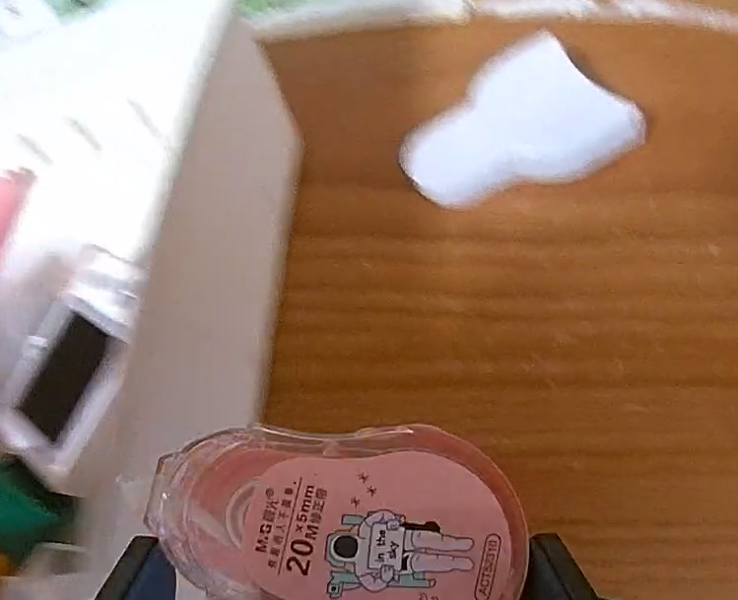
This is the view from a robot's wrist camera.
Input: Straight-line distance, the table seen at x=733, y=430 to the white paper scrap seen at x=521, y=124 in centimetres?
Output: 13.3 centimetres
Input: Straight-line distance, the surface at x=444, y=106 to the surface at x=661, y=277 in centimetres?
Output: 11.8 centimetres
Input: Straight-line distance, the surface at x=428, y=476 to the pink correction tape seen at x=348, y=546 in centimetres?
Output: 1.9 centimetres
Input: Straight-line distance, the surface at x=199, y=266 to the surface at x=712, y=554 in centimetres?
Output: 18.1 centimetres
Input: Straight-line distance, the surface at x=674, y=11 to the surface at x=202, y=520 in centimetres?
Output: 30.4 centimetres
